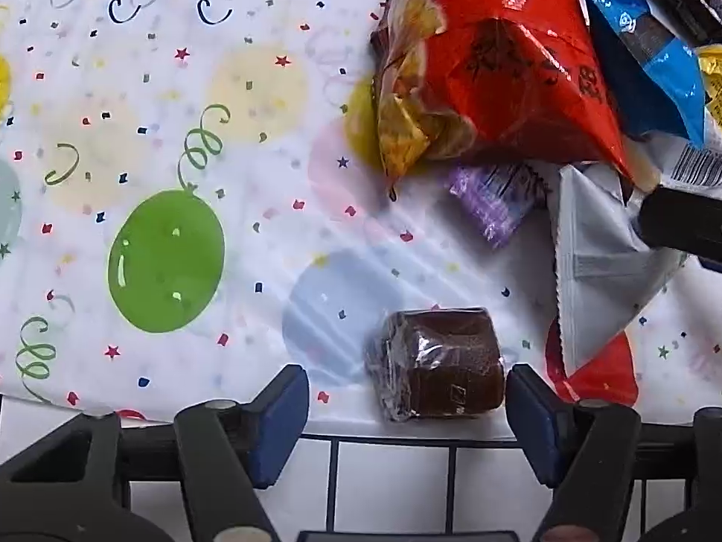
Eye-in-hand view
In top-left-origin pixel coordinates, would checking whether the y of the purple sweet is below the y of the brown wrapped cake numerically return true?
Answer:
Yes
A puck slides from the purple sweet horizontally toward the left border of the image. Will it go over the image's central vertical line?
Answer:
Yes
